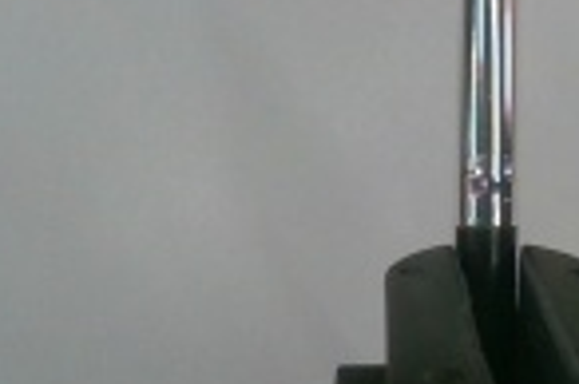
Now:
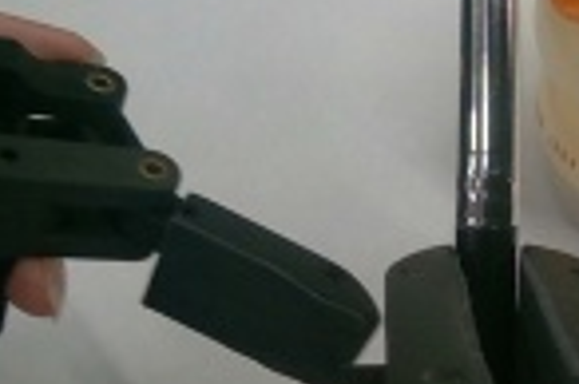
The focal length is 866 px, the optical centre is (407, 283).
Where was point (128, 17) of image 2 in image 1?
out of view
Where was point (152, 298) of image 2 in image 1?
moved
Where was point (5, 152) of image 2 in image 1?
moved
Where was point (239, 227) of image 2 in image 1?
moved
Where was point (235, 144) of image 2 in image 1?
out of view
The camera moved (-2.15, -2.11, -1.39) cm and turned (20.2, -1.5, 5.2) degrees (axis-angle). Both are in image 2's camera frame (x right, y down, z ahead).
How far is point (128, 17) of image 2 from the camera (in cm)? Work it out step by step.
Match in image 1: out of view, so can't triangulate
Depth ≈ 36.5 cm
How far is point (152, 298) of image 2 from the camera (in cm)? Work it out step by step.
Match in image 1: it moved, so can't triangulate
Depth ≈ 15.5 cm
